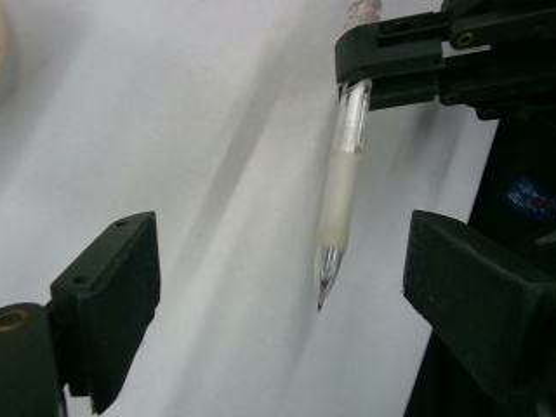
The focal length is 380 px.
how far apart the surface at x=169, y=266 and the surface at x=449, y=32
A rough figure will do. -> Approx. 0.16 m.
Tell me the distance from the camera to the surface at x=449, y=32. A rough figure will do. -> Approx. 0.14 m.
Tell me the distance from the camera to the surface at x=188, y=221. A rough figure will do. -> Approx. 0.20 m.
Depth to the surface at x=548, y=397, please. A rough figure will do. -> Approx. 0.07 m.
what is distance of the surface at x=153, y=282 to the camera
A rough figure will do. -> Approx. 0.09 m.
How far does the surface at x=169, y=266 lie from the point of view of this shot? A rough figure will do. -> Approx. 0.19 m.
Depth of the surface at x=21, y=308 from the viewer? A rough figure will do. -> Approx. 0.06 m.
